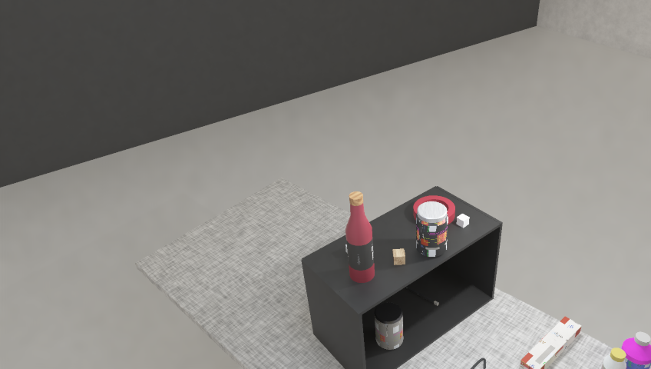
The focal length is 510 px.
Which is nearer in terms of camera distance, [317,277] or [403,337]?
[317,277]

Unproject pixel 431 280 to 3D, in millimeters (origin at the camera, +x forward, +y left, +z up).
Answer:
(1563, -322, -294)

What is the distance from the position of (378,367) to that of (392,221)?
0.38m

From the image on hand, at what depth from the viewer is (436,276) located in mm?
1577

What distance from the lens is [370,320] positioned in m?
1.46

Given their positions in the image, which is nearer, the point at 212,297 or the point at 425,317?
the point at 425,317

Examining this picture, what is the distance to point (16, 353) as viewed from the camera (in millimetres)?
2322

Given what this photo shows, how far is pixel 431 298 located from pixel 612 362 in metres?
0.48

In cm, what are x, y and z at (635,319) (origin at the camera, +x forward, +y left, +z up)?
(214.6, -129.9, -56.5)

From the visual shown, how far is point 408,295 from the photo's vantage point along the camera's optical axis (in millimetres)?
1523

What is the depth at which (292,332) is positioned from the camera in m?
1.46

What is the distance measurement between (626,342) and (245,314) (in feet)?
3.29

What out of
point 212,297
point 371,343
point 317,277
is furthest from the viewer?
point 212,297

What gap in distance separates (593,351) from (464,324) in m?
0.32

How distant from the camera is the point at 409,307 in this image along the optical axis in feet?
4.87

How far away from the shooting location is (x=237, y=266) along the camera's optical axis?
1.72 m

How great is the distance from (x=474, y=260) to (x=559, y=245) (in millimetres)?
1307

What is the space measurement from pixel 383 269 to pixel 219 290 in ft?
2.07

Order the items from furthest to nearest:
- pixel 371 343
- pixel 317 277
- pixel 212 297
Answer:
pixel 212 297 → pixel 371 343 → pixel 317 277

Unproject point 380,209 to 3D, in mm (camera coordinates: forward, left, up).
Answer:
(2948, -316, -144)

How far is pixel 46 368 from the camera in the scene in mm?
2233

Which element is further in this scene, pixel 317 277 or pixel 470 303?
pixel 470 303

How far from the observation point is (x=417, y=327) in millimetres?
1421
